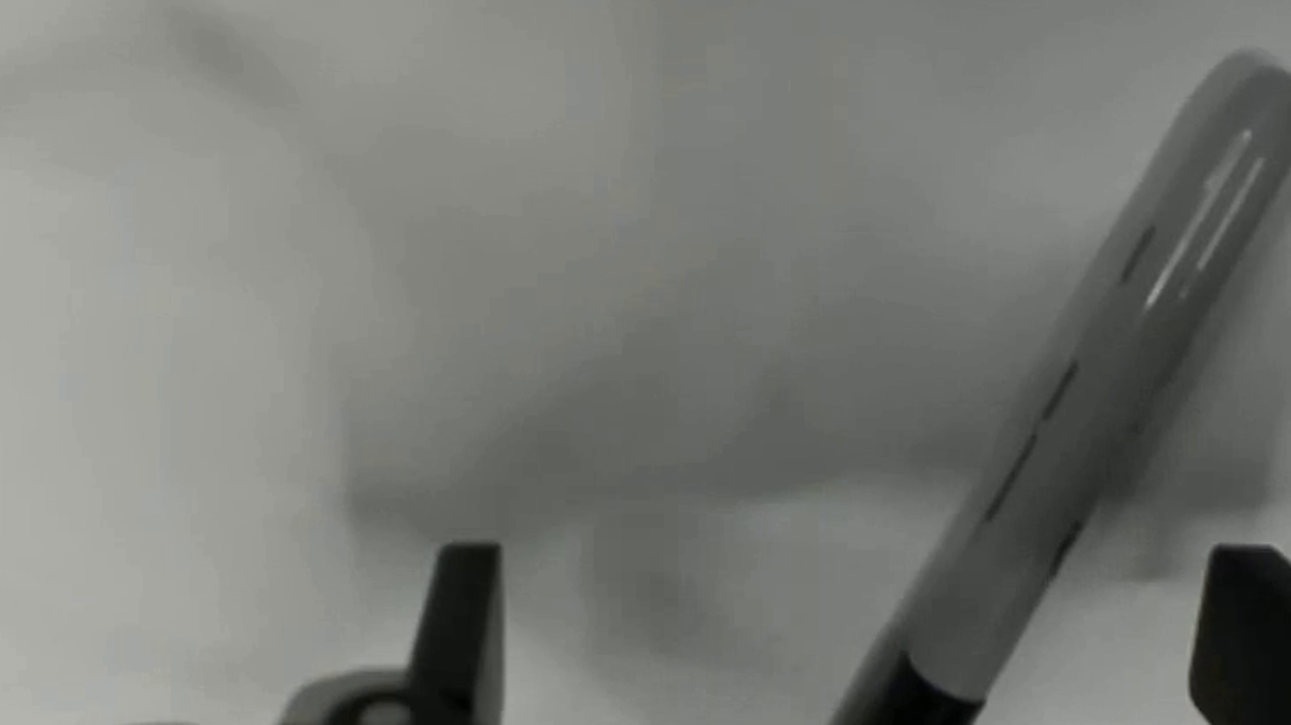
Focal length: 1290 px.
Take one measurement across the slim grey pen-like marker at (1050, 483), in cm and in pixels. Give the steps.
Actual size ≈ 1.5 cm
Edge pixels: (995, 452), (1093, 508)
Apparent size = √((1093 − 995)² + (508 − 452)²) = 113 px
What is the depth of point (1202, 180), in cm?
15.6
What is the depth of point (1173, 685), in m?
0.188
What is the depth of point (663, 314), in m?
0.167
